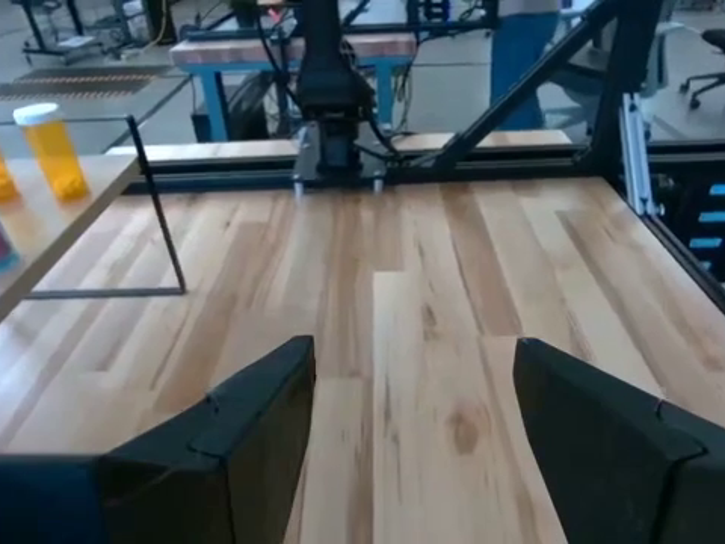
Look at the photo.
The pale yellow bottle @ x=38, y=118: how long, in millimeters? 64
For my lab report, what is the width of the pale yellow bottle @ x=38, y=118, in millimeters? 24
